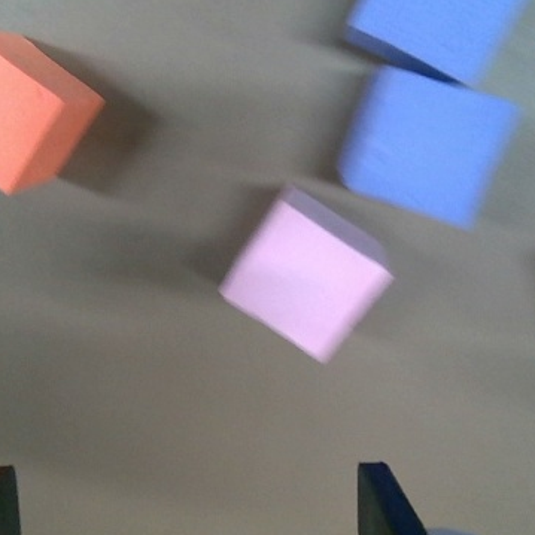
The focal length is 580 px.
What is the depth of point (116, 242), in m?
0.36
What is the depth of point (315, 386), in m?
0.37
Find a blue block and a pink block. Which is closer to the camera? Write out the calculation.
Blue block: at (426, 140), depth ≈ 26.1 cm
Pink block: at (307, 276), depth ≈ 29.0 cm
Comparison: 26.1 < 29.0
Closer: blue block
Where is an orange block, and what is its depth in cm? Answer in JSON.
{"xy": [3, 108], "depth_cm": 29.0}
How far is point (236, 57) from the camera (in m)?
0.32
